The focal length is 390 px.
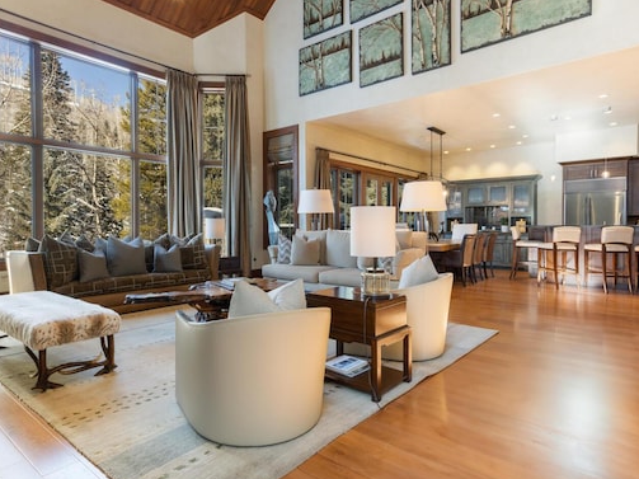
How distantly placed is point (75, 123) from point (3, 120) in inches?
37.0

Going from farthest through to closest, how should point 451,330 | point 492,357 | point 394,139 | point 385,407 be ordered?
point 394,139
point 451,330
point 492,357
point 385,407

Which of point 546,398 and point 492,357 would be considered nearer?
point 546,398

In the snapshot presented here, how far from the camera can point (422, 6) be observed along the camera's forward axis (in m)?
5.84

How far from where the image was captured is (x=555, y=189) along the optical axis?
9245mm

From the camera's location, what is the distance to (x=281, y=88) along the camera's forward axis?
7.67 m

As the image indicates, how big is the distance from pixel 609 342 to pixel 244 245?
225 inches

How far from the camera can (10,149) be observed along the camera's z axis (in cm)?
555

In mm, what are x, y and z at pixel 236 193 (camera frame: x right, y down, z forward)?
(-1567, -868, 7391)

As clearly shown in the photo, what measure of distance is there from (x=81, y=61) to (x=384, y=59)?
4.86m

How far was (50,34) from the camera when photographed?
5.78 m

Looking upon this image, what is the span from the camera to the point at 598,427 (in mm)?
2090

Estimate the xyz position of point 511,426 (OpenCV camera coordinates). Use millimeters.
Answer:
(1029, 1002, 2109)

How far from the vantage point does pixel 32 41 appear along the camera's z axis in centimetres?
569

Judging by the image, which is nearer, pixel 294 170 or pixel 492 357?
pixel 492 357

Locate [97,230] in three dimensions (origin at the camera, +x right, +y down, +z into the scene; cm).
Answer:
(-370, -15, 648)

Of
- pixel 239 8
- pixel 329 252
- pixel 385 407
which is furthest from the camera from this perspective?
pixel 239 8

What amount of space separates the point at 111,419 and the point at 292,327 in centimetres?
124

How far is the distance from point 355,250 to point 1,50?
6100mm

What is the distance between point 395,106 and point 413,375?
480 centimetres

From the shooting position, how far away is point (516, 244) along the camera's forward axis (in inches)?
298

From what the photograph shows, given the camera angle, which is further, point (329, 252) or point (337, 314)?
point (329, 252)

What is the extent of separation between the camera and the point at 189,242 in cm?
574
